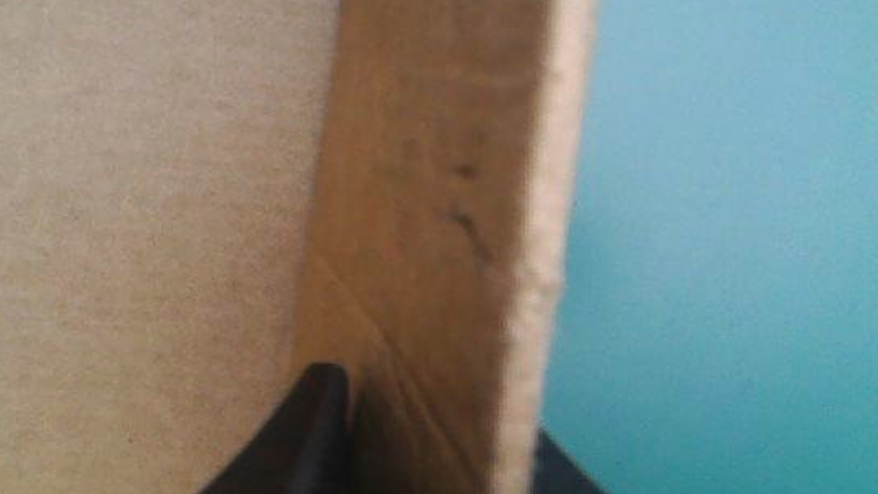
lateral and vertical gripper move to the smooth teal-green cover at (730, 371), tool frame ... 7.8 cm to the right, 2.9 cm down
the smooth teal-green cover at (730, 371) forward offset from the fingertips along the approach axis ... 6.1 cm
